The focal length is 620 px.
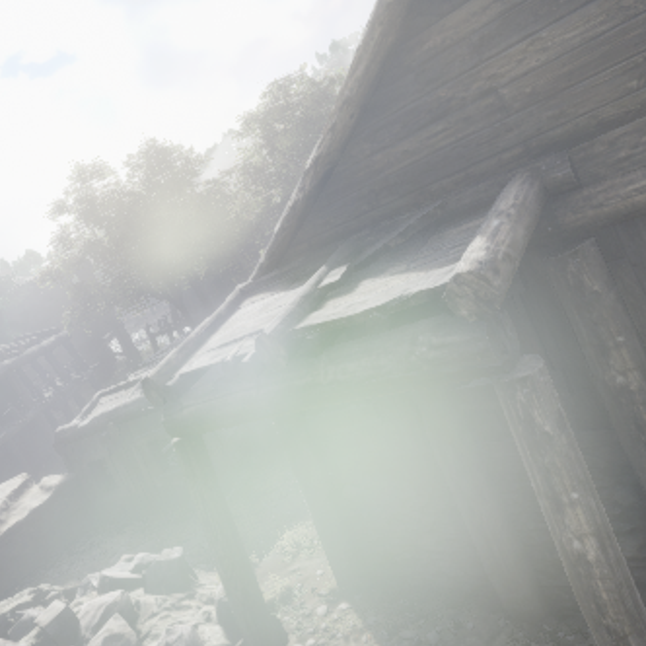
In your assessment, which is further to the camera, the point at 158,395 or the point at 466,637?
the point at 466,637

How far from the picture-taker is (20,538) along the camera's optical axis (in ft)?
49.4

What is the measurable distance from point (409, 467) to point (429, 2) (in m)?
5.71

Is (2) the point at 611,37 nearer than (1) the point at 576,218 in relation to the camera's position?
Yes

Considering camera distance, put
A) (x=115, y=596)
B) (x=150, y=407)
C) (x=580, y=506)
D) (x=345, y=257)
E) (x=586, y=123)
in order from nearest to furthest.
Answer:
(x=580, y=506) < (x=586, y=123) < (x=345, y=257) < (x=115, y=596) < (x=150, y=407)

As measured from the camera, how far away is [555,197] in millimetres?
6829

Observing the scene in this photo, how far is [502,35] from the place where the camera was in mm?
6378

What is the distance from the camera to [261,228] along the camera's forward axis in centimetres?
2921

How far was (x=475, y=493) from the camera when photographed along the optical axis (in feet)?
26.6

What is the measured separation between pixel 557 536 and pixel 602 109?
3.87 metres

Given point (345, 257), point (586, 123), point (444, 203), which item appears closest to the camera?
point (586, 123)

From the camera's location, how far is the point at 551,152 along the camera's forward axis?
674cm

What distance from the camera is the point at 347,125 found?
741cm

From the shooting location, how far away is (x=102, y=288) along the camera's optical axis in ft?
102

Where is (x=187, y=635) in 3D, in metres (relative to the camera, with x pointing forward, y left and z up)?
(8.72, 1.94, -4.33)

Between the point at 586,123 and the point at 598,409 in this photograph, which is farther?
the point at 598,409

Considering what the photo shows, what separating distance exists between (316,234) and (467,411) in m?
2.93

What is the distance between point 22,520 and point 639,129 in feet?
50.0

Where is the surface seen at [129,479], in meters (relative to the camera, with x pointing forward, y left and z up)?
(16.10, 5.21, -4.14)

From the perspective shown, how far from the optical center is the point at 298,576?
35.3ft

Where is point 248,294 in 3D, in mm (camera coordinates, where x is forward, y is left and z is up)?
(9366, 1190, 441)

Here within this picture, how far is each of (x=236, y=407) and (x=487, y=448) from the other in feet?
10.3

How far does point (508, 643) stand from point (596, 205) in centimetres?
519
